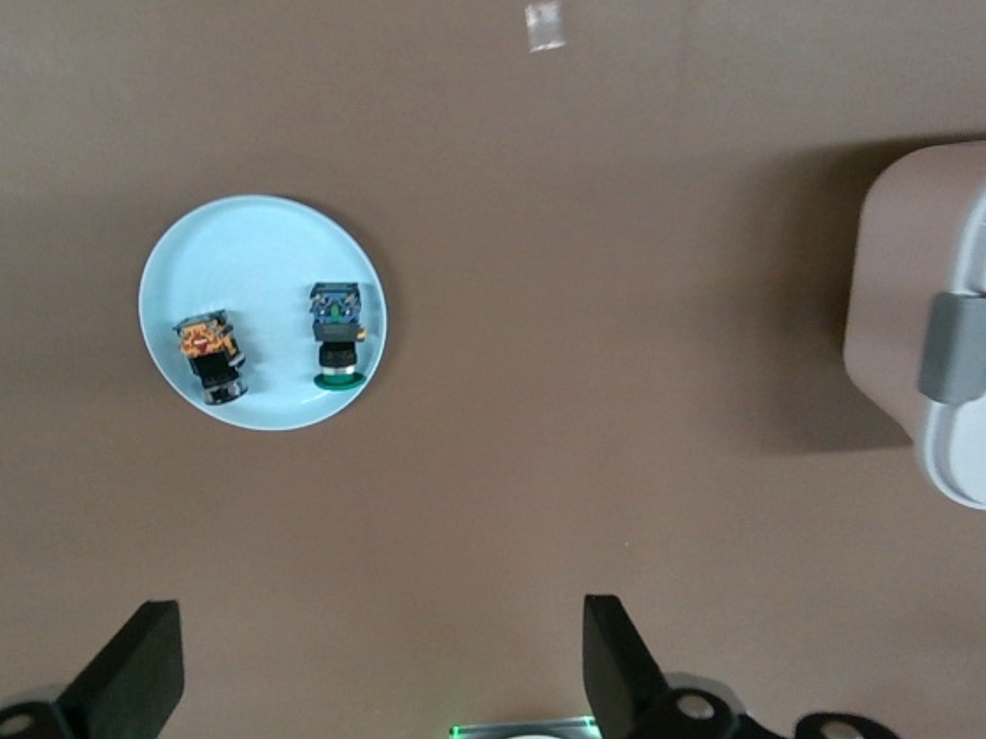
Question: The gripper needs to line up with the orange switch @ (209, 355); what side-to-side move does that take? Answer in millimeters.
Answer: left: 156 mm

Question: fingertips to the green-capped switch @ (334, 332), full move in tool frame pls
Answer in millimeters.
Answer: left: 61 mm, up: 47 mm, forward: 344 mm

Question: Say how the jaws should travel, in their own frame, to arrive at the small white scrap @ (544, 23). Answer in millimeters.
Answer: right: 87 mm, up: 258 mm, forward: 315 mm

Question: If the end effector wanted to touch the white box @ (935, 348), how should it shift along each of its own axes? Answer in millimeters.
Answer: right: 298 mm, up: 45 mm, forward: 225 mm

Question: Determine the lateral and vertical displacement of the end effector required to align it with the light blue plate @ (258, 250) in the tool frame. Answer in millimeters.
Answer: left: 119 mm, up: 109 mm

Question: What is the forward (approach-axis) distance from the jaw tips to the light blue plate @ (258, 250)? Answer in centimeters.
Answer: 35.7 cm

